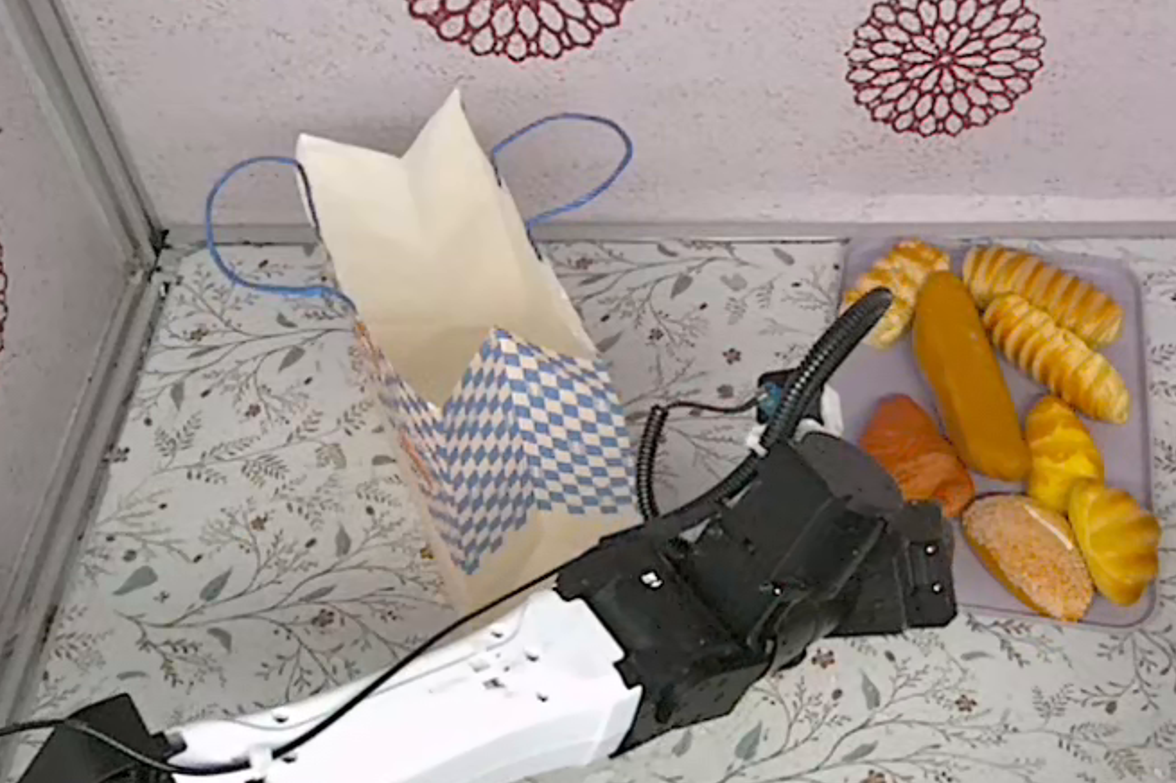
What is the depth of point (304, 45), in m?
1.13
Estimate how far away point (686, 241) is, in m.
1.24
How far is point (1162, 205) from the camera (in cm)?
127.8
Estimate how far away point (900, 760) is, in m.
0.92
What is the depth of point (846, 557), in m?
0.62
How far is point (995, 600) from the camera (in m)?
0.99
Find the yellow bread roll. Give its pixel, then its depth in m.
(1119, 545), 0.966 m
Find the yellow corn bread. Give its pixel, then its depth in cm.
(1060, 458), 103.5 cm
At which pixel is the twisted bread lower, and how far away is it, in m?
(1079, 372), 1.064 m
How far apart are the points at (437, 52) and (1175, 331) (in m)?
0.68
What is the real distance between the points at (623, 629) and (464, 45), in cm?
70.2
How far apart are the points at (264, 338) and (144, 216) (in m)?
0.19
